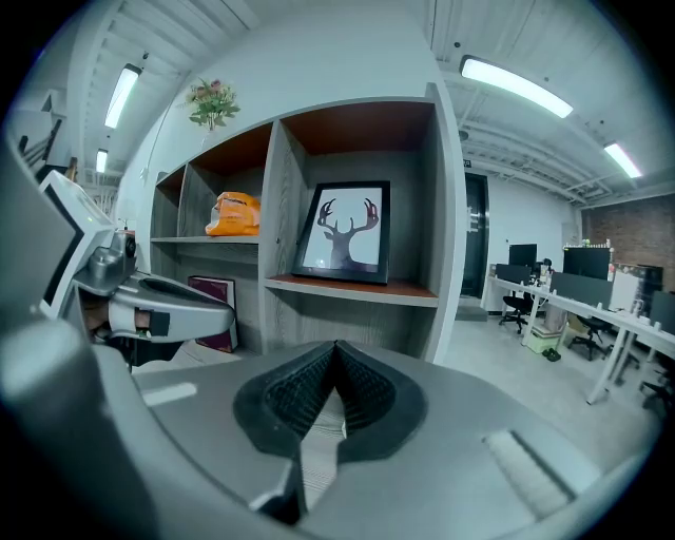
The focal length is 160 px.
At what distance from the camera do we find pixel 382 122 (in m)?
0.205

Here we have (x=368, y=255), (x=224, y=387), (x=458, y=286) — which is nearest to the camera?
(x=224, y=387)

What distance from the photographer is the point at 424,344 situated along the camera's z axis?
0.624ft

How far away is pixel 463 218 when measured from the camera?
0.255m

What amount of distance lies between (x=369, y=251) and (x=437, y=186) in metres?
0.137

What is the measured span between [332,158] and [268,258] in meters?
0.259

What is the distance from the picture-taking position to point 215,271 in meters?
0.434

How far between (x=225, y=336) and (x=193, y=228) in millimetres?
322

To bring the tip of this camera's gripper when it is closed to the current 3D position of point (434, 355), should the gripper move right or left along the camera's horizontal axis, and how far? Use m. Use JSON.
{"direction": "right", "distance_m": 0.135}

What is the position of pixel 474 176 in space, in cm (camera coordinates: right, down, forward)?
(266.9, -171.2, 229.9)

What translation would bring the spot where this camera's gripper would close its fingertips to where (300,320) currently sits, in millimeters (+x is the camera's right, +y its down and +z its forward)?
(-82, 80, 253)

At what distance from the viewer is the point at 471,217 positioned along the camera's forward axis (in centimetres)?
242.2

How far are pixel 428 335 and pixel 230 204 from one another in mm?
376

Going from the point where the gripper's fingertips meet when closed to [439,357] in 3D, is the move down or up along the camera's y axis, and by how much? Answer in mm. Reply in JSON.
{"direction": "down", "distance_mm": 152}

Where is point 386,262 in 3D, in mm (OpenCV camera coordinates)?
(73, -3, 231)

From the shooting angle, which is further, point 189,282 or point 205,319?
point 189,282

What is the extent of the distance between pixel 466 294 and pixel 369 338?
333.4 centimetres

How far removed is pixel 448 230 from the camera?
160 millimetres

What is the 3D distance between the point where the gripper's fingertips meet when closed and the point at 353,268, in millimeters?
144

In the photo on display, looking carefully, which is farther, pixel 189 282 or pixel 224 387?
pixel 189 282

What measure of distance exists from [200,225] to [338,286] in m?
0.438

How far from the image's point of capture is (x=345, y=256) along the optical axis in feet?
0.819

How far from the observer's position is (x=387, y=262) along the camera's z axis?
231mm

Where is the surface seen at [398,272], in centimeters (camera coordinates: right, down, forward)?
(11.9, 1.7, 29.9)

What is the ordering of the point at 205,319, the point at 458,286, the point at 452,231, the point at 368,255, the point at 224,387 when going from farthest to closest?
the point at 458,286 → the point at 368,255 → the point at 452,231 → the point at 205,319 → the point at 224,387

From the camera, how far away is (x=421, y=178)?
0.271 metres

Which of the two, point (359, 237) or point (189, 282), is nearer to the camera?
point (359, 237)
